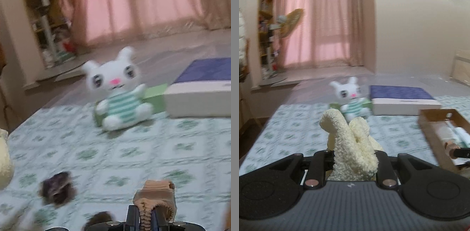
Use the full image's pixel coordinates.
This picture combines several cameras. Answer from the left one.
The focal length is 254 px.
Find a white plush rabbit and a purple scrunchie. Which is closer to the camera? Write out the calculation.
White plush rabbit: pixel (120, 97), depth ≈ 53.6 cm
Purple scrunchie: pixel (57, 187), depth ≈ 37.1 cm
Compare the depths: 37.1 < 53.6
Closer: purple scrunchie
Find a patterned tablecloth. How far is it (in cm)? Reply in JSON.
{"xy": [111, 154], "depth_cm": 48.1}
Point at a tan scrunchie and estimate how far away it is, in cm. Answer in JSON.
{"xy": [155, 194], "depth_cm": 15.7}
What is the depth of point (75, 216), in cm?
35.6
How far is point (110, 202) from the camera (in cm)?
36.7
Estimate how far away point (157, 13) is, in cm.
183.8
